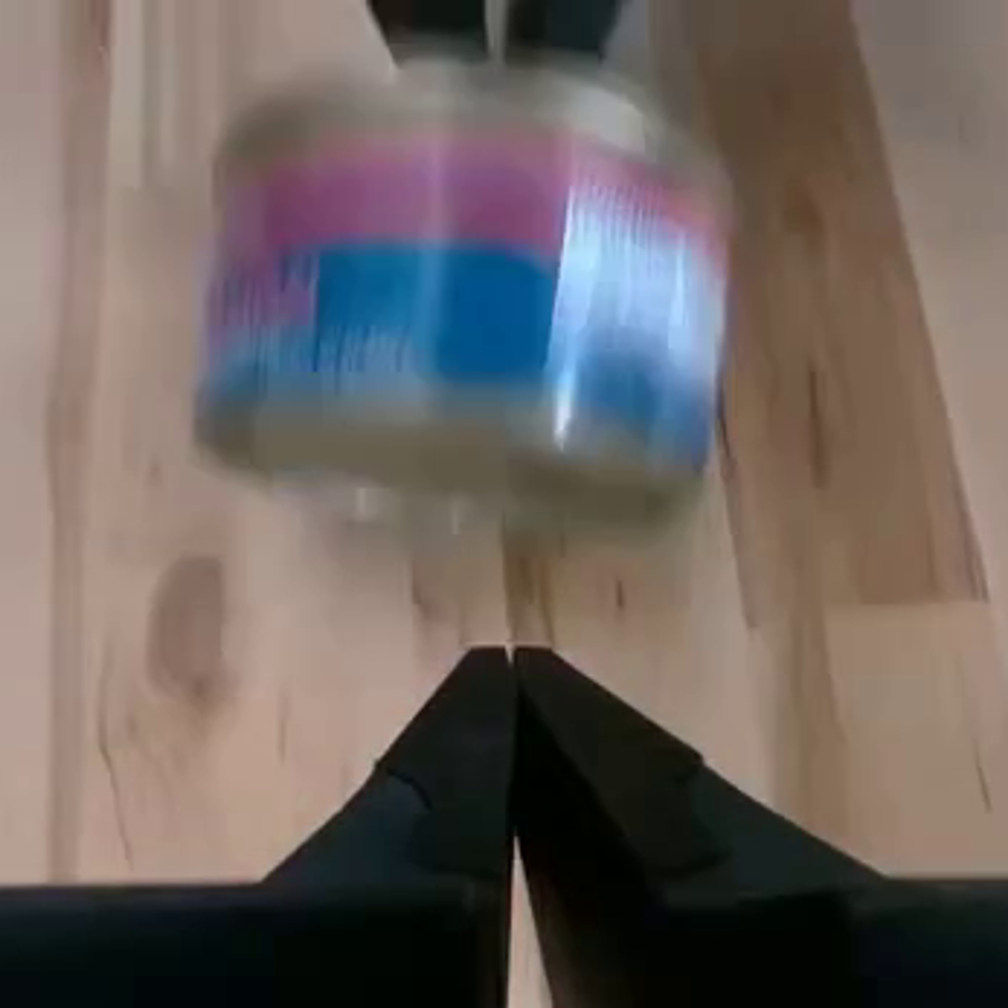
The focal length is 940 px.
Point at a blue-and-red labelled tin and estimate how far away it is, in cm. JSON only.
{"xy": [474, 265], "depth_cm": 11.4}
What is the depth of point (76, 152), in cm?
23.0
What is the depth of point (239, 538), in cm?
19.6
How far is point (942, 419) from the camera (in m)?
0.18
